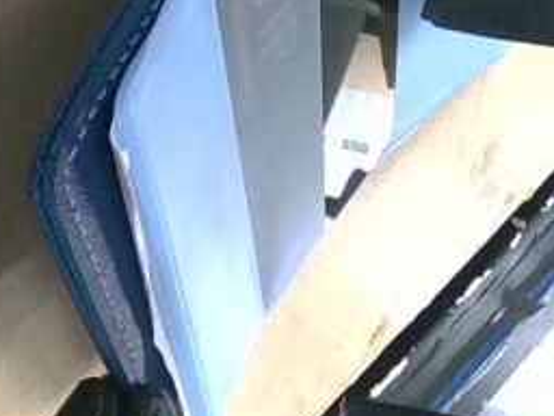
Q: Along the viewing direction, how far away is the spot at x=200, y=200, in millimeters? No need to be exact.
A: Maybe 143 mm.
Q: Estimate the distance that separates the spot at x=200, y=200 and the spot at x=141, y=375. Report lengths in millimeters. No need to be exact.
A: It comes to 28 mm.
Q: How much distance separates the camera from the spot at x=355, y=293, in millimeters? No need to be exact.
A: About 273 mm.
